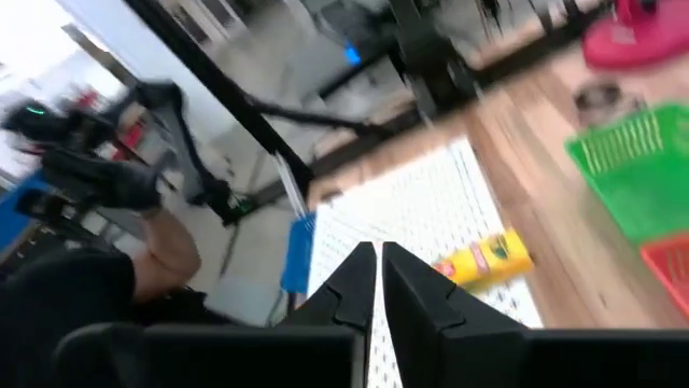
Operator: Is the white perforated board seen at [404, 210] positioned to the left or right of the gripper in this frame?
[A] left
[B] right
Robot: [B]
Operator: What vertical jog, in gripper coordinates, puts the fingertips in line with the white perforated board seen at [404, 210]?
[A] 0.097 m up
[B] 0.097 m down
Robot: [B]
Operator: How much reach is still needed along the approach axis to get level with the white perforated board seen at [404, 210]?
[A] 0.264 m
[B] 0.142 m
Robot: [A]
